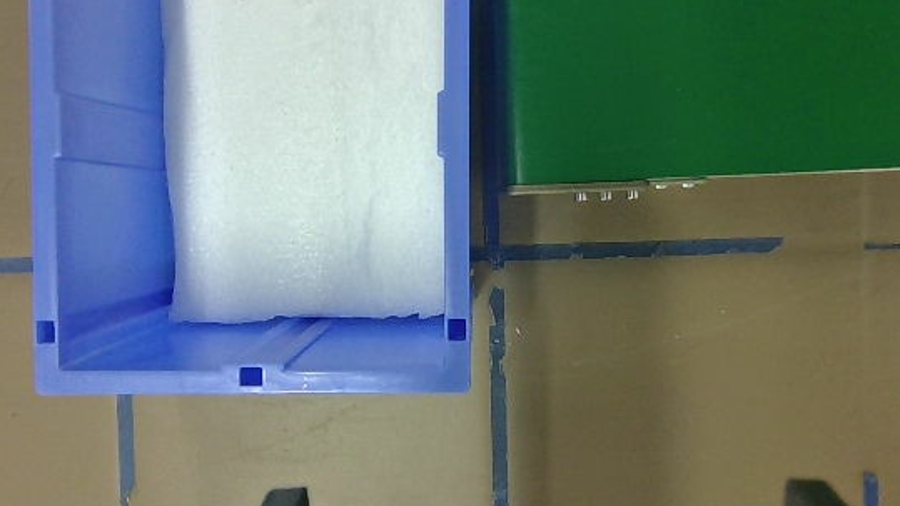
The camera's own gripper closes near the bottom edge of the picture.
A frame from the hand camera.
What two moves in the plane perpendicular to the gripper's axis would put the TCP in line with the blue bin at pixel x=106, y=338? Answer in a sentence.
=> Aligning the claw with the blue bin at pixel x=106, y=338 in the end effector's frame takes 20.6 centimeters to the left and 2.7 centimeters down.
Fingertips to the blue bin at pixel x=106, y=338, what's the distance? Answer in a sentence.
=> The gap between the jaw tips and the blue bin at pixel x=106, y=338 is about 31.3 centimeters.
